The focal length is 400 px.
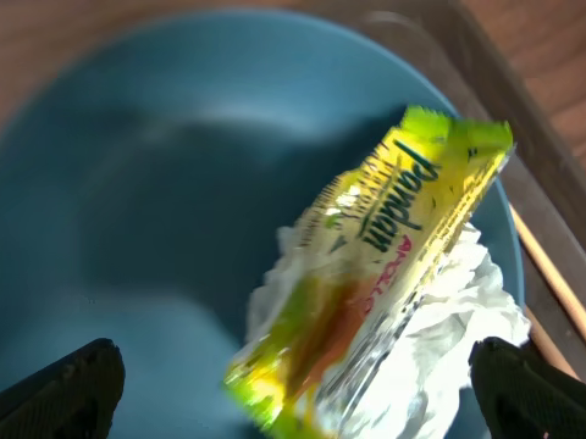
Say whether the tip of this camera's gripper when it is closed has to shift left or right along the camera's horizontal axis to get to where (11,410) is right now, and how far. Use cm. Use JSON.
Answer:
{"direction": "left", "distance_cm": 4.7}

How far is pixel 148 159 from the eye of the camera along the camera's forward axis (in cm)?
17.6

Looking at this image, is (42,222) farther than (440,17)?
No

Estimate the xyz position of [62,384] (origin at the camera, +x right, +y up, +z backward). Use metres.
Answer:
(-0.045, -0.033, -0.078)

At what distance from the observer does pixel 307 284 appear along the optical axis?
0.451 ft

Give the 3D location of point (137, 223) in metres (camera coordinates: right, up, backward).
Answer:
(-0.069, -0.002, -0.177)

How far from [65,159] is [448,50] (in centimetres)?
19.3

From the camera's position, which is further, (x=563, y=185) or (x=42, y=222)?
(x=563, y=185)

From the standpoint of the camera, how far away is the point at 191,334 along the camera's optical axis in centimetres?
17.6

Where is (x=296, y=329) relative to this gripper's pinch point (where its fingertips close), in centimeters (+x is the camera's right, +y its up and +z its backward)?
(0.1, -0.3, -3.8)

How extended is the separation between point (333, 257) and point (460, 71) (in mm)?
138

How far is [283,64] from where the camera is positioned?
6.38 inches

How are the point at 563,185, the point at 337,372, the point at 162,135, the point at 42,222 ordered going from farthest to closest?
the point at 563,185, the point at 162,135, the point at 42,222, the point at 337,372

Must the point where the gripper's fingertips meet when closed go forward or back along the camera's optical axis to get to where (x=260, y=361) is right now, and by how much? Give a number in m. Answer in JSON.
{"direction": "forward", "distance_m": 0.037}

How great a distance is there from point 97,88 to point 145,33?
0.091ft

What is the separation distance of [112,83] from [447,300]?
0.148 meters

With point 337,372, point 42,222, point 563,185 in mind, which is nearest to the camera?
point 337,372

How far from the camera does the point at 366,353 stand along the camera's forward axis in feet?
0.424

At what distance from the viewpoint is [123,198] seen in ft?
0.570

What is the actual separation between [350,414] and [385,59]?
0.130 metres

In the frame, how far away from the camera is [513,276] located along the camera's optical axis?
0.144m

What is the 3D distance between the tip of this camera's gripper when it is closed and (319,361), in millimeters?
38

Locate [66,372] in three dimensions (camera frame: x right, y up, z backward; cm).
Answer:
(-4.6, -3.1, -7.9)

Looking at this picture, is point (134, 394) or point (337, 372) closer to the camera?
point (337, 372)

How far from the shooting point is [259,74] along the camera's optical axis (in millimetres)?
167

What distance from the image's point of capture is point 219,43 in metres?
0.155

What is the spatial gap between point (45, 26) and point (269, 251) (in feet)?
0.524
